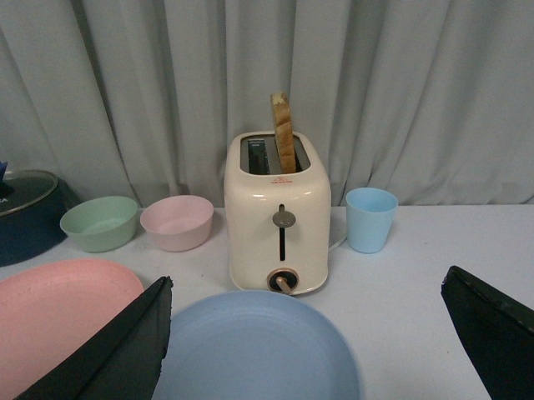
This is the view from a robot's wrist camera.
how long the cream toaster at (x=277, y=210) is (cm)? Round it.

18 cm

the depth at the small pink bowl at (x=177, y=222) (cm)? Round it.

59 cm

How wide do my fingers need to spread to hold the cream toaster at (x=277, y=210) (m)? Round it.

0.12 m

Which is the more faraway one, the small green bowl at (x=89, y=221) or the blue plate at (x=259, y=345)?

the small green bowl

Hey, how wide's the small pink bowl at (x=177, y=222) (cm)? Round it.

11 cm

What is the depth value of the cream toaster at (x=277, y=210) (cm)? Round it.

36 cm

